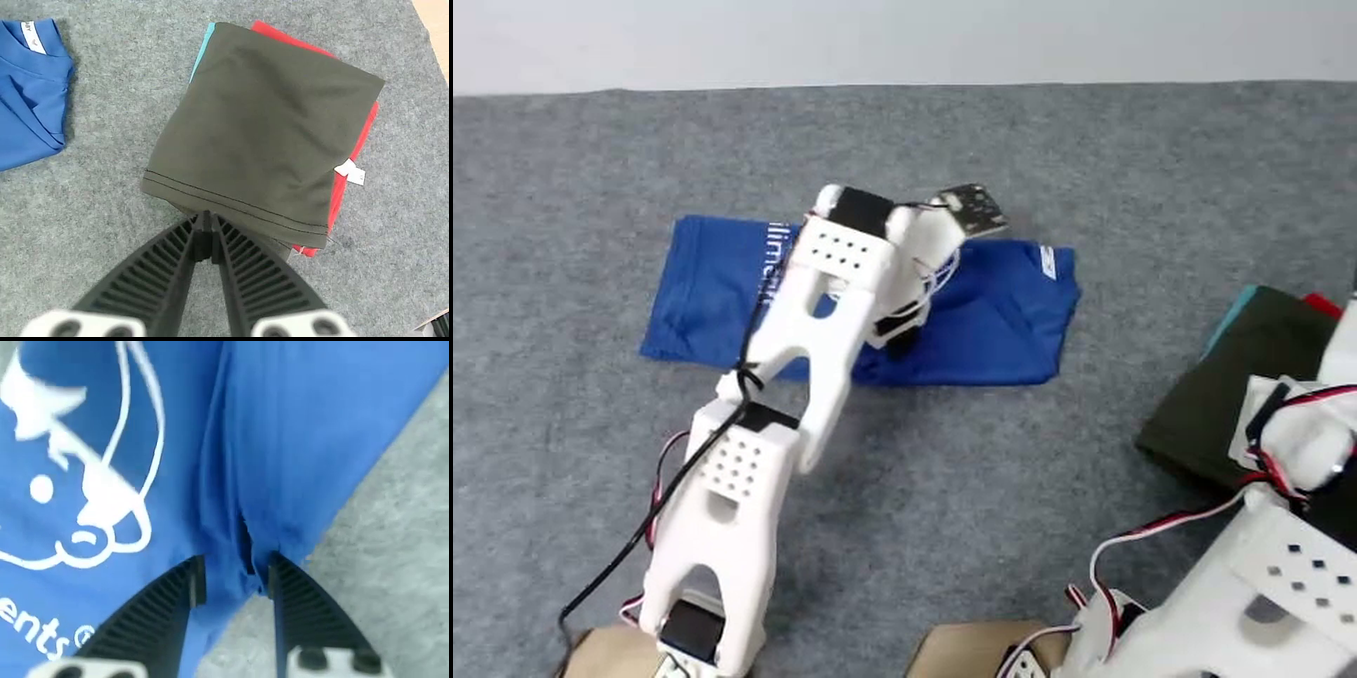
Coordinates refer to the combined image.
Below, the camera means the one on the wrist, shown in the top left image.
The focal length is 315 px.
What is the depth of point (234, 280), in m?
0.094
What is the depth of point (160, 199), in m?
0.300
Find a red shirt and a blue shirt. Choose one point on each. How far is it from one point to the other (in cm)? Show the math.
Red shirt: at (338, 192), depth ≈ 27.5 cm
Blue shirt: at (27, 105), depth ≈ 27.9 cm
Difference across the image ≈ 28.3 cm
Depth difference = 27.9 - 27.5 = 0.4 cm
Total distance = √(difference across the image² + depth difference²) = √(28.3² + 0.4²) = 28.3 cm
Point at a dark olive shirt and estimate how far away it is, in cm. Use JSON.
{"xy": [266, 139], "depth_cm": 26.6}
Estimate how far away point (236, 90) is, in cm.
27.7
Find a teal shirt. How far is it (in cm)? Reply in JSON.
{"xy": [209, 36], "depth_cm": 29.9}
